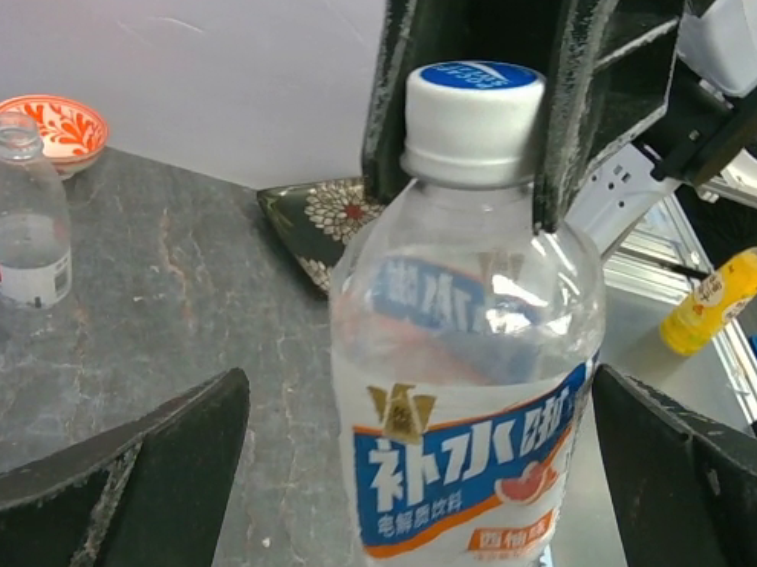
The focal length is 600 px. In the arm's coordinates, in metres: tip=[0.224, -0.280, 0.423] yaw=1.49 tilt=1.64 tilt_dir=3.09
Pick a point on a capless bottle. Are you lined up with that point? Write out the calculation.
Capless bottle: pixel (22, 216)
Going straight down, the gripper lands at: (418, 371)
Gap right in the image ≈ -0.233 m
Gap up in the image ≈ 0.266 m
Image right, in the arm's axes = (cos(yaw), sin(yaw)) = (cos(1.49), sin(1.49)) = (0.081, 0.997)
Image up, in the arm's axes = (-sin(yaw), cos(yaw)) = (-0.997, 0.081)
Move = gap right × image right + gap up × image up = -0.233 × (0.081, 0.997) + 0.266 × (-0.997, 0.081) = (-0.284, -0.211) m
Target = tip + move = (0.224, -0.280) + (-0.284, -0.211) = (-0.060, -0.491) m
Distance to move = √((-0.284)² + (-0.211)²) = 0.354 m
Lined up (within 0.02 m)? 0.354 ≥ 0.02, so no
